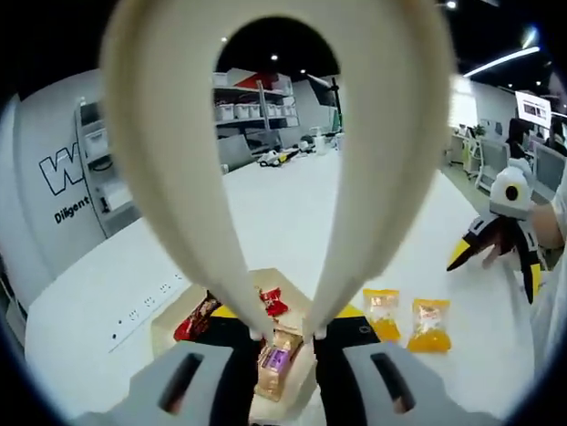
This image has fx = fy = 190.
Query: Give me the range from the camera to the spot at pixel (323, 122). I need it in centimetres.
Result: 380 cm
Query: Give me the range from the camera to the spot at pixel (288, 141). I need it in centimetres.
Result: 292 cm
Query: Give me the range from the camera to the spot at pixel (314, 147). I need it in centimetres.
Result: 135 cm
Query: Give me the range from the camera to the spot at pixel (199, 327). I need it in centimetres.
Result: 19 cm
